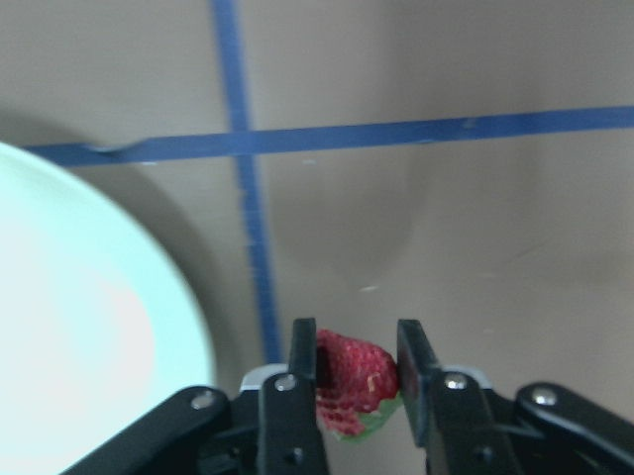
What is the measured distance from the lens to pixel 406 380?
137mm

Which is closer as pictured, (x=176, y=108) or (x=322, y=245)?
(x=176, y=108)

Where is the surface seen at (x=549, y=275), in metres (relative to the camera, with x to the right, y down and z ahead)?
(0.112, 0.020, 0.232)

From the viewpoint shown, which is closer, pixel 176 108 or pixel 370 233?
pixel 176 108

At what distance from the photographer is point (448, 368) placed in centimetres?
12.1

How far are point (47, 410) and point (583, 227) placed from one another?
27.5 cm

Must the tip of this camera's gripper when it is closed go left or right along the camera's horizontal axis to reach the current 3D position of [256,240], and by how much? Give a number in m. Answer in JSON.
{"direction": "left", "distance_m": 0.043}

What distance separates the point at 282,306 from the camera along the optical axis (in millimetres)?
223

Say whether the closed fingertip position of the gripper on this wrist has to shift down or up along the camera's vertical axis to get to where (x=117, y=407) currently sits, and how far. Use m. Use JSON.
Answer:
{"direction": "down", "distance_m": 0.045}

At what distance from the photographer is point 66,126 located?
7.44 inches

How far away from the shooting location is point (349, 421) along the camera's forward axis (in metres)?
0.144

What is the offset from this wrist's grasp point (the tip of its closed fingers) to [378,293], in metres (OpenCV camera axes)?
(0.015, -0.011, 0.067)

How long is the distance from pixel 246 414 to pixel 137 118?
13.7 cm

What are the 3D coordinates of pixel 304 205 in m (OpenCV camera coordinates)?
(-0.009, -0.014, 0.209)

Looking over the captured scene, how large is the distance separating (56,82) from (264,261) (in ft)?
0.367

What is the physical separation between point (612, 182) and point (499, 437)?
0.595 feet

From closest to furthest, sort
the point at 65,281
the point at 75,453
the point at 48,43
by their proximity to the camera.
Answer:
the point at 48,43
the point at 65,281
the point at 75,453

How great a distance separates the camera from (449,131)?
0.670 feet

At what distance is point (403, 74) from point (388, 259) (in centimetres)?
8.3

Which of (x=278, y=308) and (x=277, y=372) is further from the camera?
(x=278, y=308)

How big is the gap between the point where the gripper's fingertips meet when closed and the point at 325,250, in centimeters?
6.7

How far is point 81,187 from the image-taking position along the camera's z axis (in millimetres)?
174

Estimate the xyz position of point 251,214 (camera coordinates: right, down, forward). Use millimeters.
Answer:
(-33, -10, 208)

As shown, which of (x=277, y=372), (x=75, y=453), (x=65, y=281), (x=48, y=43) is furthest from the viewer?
(x=75, y=453)

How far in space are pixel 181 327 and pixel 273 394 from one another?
0.111 m

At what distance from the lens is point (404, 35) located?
0.624 ft

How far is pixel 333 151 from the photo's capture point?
0.665ft
